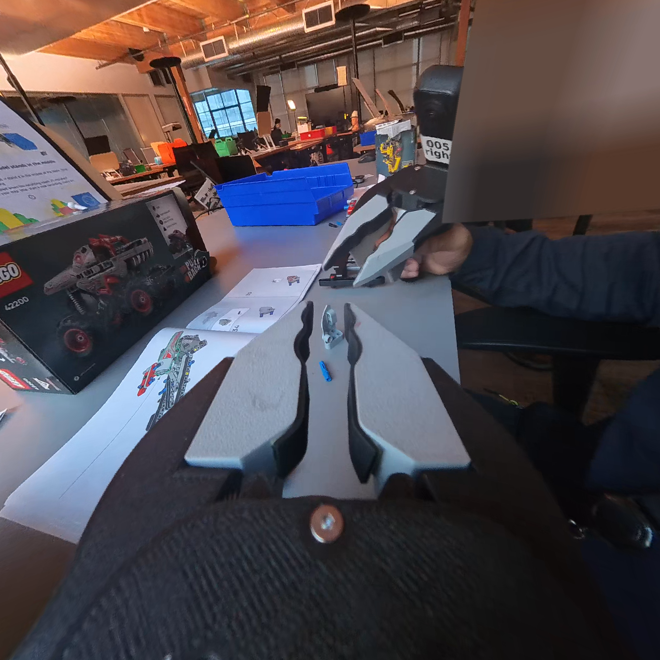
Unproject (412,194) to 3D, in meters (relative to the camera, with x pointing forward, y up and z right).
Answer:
(0.273, 0.134, 0.082)

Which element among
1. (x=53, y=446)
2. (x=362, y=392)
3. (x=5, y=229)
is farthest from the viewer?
(x=5, y=229)

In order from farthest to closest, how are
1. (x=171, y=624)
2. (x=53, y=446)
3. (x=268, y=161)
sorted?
(x=268, y=161) → (x=53, y=446) → (x=171, y=624)

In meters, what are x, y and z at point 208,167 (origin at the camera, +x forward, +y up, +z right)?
(3.088, 1.815, -1.359)

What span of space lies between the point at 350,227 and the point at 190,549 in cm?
27.0

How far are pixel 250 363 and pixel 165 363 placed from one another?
0.222 m

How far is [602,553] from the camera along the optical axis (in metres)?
0.177

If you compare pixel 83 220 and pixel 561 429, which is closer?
pixel 83 220

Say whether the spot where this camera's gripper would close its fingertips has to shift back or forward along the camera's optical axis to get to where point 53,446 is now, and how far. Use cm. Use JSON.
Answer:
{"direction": "forward", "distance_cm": 7.9}

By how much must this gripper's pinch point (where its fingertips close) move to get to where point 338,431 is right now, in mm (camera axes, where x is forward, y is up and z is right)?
(51, -89, 6)

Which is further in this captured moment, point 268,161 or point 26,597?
point 268,161

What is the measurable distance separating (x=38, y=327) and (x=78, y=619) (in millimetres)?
311

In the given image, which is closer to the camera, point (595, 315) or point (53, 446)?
point (53, 446)

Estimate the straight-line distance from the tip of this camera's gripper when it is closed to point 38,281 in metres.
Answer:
0.283

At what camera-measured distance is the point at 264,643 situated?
0.038m

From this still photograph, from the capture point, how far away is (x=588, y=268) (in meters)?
0.320

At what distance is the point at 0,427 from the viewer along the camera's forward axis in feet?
0.850

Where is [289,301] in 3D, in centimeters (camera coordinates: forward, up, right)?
(36.4, 3.7, -5.3)

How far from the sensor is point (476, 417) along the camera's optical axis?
0.074 m

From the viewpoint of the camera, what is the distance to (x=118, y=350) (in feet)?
1.058

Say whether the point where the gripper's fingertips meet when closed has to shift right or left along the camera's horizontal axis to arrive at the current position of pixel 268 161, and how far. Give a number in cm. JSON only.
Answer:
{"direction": "left", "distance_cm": 80.1}

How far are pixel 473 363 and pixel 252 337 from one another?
1.186 metres

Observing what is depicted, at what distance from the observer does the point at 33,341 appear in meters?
0.248

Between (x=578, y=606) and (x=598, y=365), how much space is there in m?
0.474

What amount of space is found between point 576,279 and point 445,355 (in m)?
0.219

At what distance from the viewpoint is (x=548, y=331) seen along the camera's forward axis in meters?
0.354

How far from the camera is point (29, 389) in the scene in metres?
0.291
